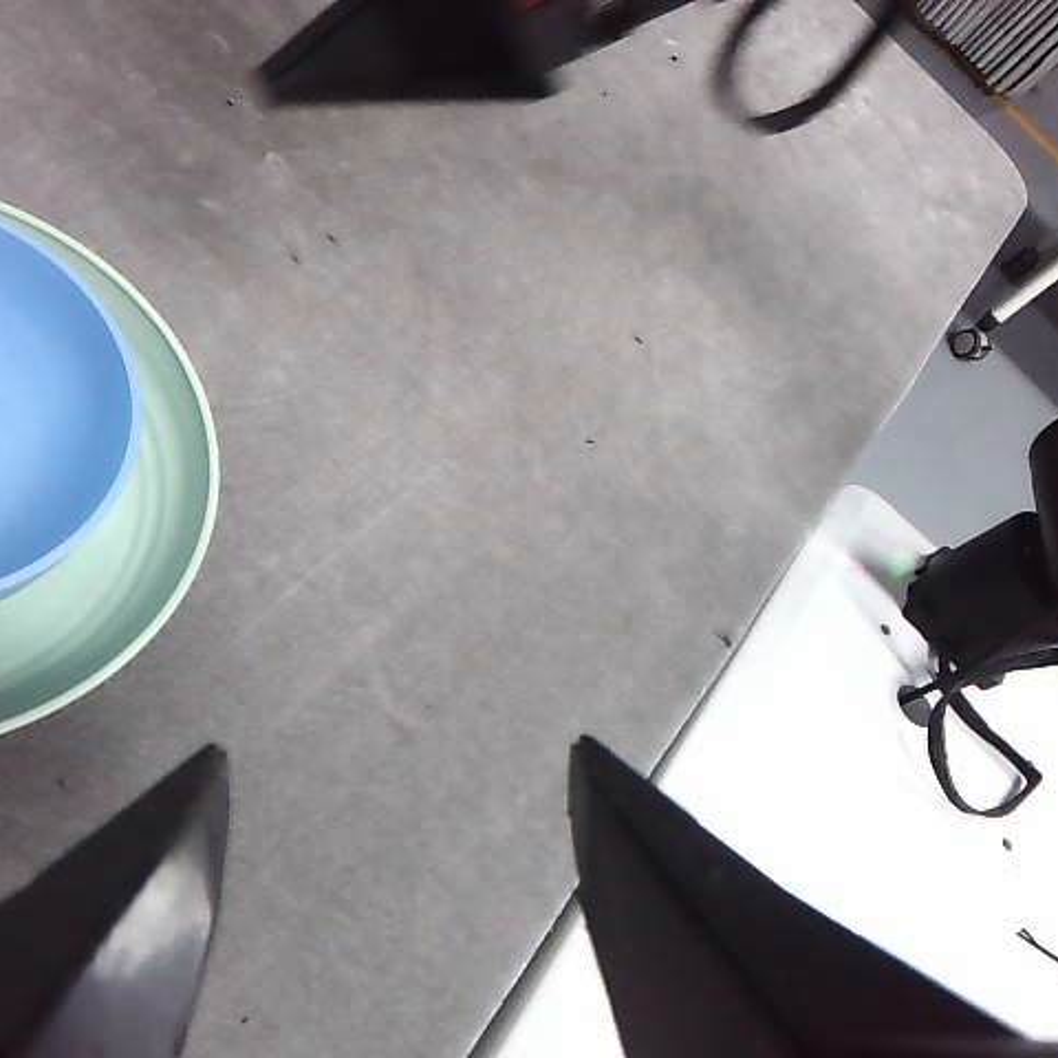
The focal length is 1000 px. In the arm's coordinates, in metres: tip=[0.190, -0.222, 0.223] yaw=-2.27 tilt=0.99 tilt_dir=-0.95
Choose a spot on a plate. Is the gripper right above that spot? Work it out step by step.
Plate: pixel (157, 554)
Going straight down, the gripper lands at: (146, 1014)
Offset right in the picture ~ -0.020 m
Offset up in the picture ~ 0.124 m
Picture right, in the arm's axes = (cos(yaw), sin(yaw)) = (cos(-2.27), sin(-2.27)) = (-0.644, -0.765)
Picture up, in the arm's axes = (-sin(yaw), cos(yaw)) = (0.765, -0.644)
Move = offset right * picture right + offset up * picture up = -0.020 * (-0.644, -0.765) + 0.124 * (0.765, -0.644) = (0.108, -0.065) m
Goal = tip + move = (0.190, -0.222) + (0.108, -0.065) = (0.298, -0.287) m
Length of the move = sqrt(0.108**2 + (-0.065)**2) = 0.126 m
Lined up (within 0.02 m)? 0.126 >= 0.02, so no
